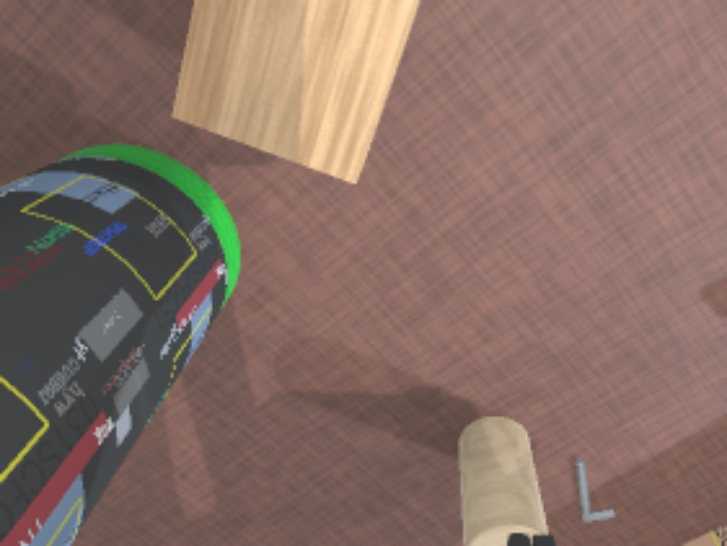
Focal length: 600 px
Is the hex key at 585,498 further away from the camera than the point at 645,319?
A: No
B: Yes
B: Yes
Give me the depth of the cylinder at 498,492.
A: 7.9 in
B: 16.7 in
A: 7.9 in
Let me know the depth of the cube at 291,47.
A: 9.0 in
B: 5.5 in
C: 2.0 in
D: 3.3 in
B: 5.5 in
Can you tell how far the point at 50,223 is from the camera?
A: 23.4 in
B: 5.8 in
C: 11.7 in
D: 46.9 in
B: 5.8 in
